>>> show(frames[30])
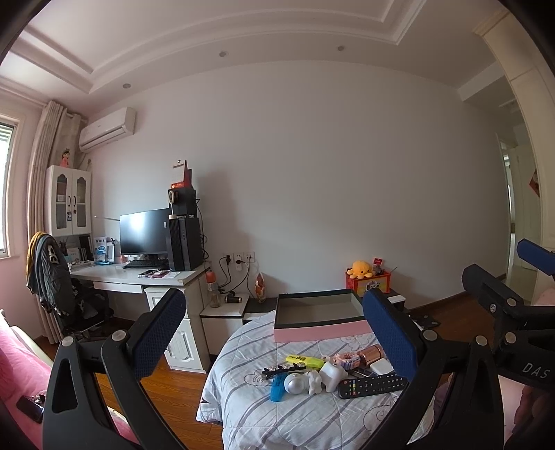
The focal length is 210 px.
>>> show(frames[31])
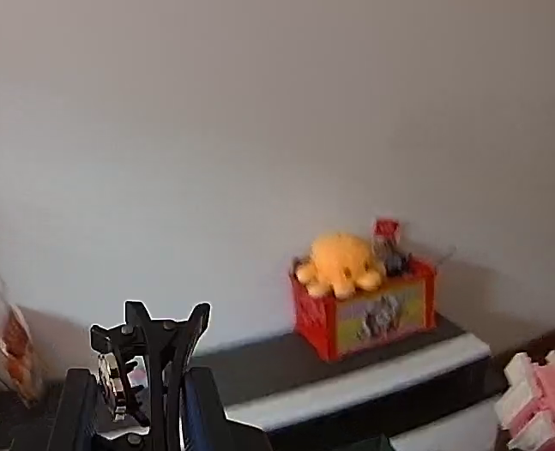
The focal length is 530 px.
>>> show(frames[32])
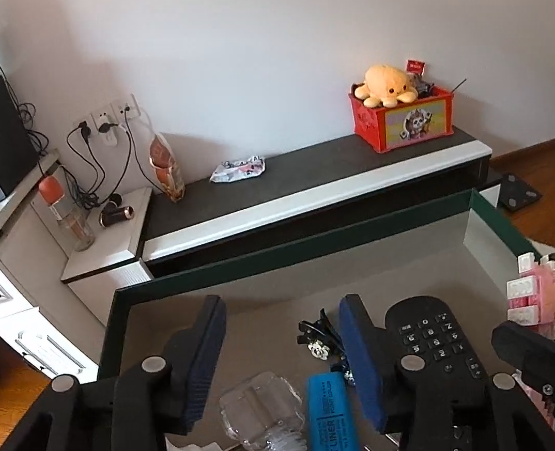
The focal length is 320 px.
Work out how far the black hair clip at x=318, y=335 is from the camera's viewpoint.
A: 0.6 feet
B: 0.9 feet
A
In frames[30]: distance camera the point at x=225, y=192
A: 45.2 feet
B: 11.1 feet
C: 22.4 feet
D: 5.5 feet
D
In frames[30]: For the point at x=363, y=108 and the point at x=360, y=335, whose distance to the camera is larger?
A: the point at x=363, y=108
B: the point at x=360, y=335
A
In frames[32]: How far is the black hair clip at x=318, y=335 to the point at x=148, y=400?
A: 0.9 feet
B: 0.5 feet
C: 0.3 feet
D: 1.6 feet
B
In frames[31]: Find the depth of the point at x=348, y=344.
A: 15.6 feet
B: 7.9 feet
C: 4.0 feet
C
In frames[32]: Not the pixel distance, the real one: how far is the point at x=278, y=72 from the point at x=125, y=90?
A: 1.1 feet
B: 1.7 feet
B
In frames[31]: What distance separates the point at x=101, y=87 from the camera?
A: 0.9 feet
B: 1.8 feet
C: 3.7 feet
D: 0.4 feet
C
